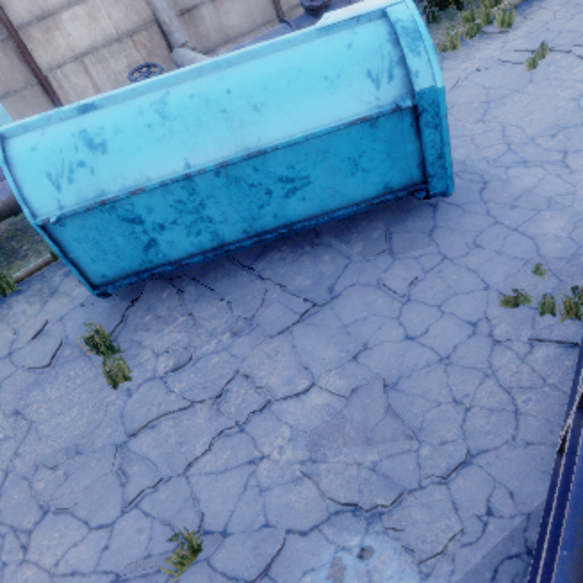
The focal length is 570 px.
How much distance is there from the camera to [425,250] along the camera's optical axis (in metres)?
8.25

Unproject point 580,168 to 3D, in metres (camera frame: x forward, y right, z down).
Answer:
(8.54, 4.52, -1.90)

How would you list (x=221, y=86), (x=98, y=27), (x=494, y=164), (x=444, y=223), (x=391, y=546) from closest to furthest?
(x=391, y=546) < (x=221, y=86) < (x=444, y=223) < (x=494, y=164) < (x=98, y=27)

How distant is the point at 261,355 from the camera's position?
25.1ft

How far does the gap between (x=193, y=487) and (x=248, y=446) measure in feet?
2.46

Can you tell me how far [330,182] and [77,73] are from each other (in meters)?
8.13

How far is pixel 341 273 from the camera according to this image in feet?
27.8

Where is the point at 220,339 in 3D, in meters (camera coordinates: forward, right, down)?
(8.21, -0.95, 0.71)

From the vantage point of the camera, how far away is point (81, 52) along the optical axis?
13459mm

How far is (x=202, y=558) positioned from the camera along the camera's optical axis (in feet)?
19.0

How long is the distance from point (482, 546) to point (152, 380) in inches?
193

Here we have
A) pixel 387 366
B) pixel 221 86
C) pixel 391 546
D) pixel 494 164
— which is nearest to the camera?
pixel 391 546

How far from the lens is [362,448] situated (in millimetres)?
6132

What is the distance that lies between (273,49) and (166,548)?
20.5ft

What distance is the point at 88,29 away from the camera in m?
13.3

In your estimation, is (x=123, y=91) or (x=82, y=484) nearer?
(x=82, y=484)

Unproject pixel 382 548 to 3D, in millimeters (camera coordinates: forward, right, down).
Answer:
(5238, 892, 2484)

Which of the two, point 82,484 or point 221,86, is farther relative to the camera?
point 221,86

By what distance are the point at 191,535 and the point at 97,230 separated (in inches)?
173

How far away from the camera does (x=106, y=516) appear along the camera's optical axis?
660cm

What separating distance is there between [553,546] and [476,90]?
33.0 ft

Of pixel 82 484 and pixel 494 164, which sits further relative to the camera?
pixel 494 164

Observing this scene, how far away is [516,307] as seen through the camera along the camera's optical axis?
6.87m
